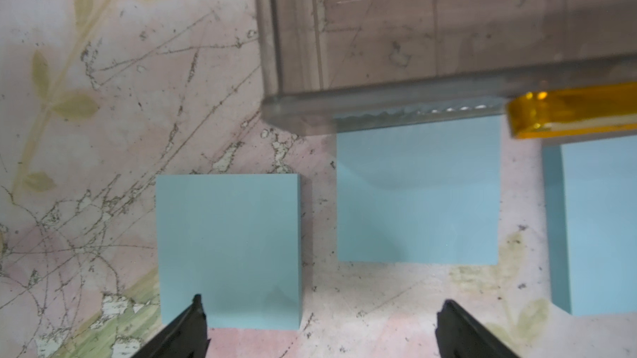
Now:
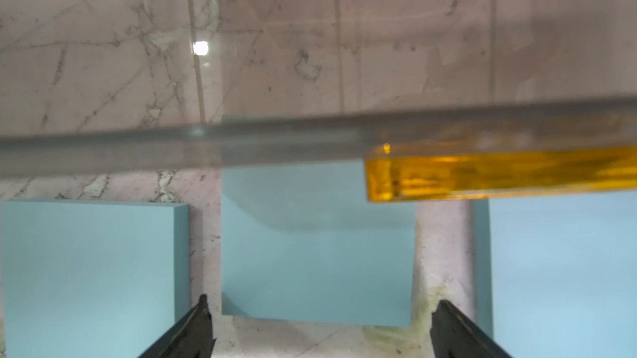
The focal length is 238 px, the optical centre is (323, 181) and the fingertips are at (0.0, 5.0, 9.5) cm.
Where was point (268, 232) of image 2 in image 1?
[376, 191]
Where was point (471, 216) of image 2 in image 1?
[541, 173]
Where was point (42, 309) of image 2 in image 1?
[187, 263]
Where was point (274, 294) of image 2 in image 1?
[380, 241]
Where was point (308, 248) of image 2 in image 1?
[409, 203]
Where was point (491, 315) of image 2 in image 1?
[566, 254]
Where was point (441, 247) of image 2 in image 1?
[516, 201]
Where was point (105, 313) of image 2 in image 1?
[239, 264]
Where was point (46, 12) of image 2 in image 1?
[182, 23]
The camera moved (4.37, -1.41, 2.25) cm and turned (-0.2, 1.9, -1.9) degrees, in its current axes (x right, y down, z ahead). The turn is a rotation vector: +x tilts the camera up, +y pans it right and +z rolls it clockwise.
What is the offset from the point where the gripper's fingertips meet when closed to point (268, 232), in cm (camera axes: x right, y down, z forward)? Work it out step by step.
In image 1: (376, 191)
Lens distortion: small
Without the rotation = (376, 191) rotated by (0.2, -1.9, 1.9) degrees = (367, 192)
Disparity in x = 367 - 268 = 99 px
Pixels from centre = 367 - 323 = 44 px
Depth = (focal length · move right - pixels from centre · move ahead) / disparity = (238 · 4.37 - 44 · 2.25) / 99 = (1040.06 - 99) / 99 = 941.06 / 99 = 9.5 cm
Right of the camera = (x - centre x) · depth / focal length = (268 - 323) · 9.5 / 238 = -2.2 cm
Down from the camera = (y - centre y) · depth / focal length = (232 - 181) · 9.5 / 238 = 2.0 cm
Offset = (right, down, depth) - fingertips = (-2.2, 2.0, 9.5) - (0.0, 5.0, 9.5) = (-2.2, -3.0, 0.0) cm
Between the fingers? no
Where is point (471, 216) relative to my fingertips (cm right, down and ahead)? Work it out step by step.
In image 1: (541, 173)
Lens distortion: small
Without the rotation = (541, 173) rotated by (0.2, -1.9, 1.9) degrees = (527, 179)
Disparity in x = 527 - 471 = 56 px
Pixels from centre = 527 - 323 = 204 px
Depth = (focal length · move right - pixels from centre · move ahead) / disparity = (238 · 4.37 - 204 · 2.25) / 56 = (1040.06 - 459) / 56 = 581.06 / 56 = 10.4 cm
Right of the camera = (x - centre x) · depth / focal length = (471 - 323) · 10.4 / 238 = 6.5 cm
Down from the camera = (y - centre y) · depth / focal length = (216 - 181) · 10.4 / 238 = 1.5 cm
Offset = (right, down, depth) - fingertips = (6.5, 1.5, 10.4) - (0.0, 5.0, 9.5) = (6.5, -3.5, 0.9) cm
Between the fingers? no
